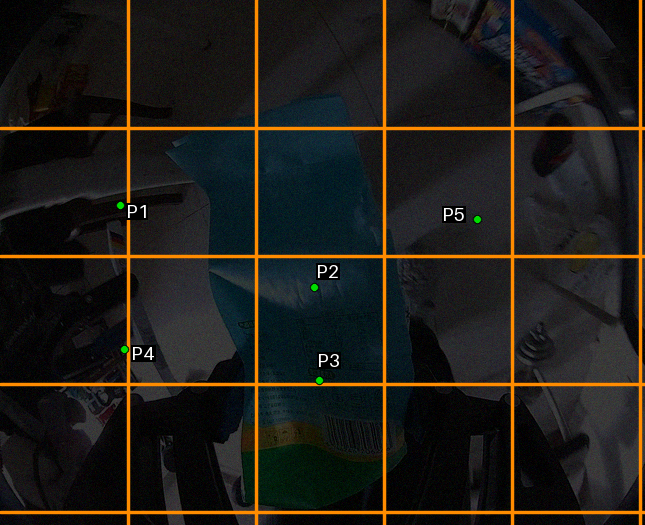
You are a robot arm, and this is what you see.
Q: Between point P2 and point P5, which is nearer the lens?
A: point P2
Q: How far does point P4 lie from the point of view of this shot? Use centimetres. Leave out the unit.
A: 123.8
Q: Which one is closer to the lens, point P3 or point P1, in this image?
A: point P3
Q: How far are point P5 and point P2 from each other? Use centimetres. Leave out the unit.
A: 61.4
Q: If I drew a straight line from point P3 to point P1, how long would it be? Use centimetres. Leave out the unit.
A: 73.2
